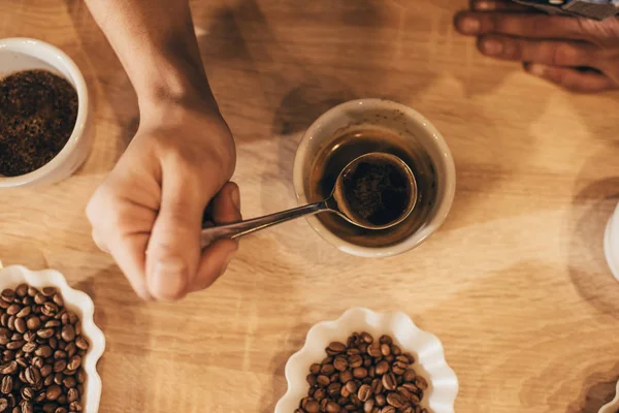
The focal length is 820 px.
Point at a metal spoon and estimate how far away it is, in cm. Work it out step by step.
Position in the image: (328, 203)
Endpoints: (200, 241), (413, 179)
Apparent size = √((413 - 200)² + (241 - 179)²) = 222 px
Physical size ≈ 12.0 cm
Depth = focal length × physical size / apparent size = 820 × 12.0 / 222 = 44.3 cm
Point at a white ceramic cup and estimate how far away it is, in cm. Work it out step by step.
Position in the image: (409, 134)
Endpoints: (314, 124), (448, 209)
Apparent size = √((448 - 314)² + (209 - 124)²) = 159 px
Physical size ≈ 8.5 cm
Depth = focal length × physical size / apparent size = 820 × 8.5 / 159 = 43.8 cm
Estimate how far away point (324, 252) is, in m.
0.48
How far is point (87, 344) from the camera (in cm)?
47.1
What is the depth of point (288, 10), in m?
0.50
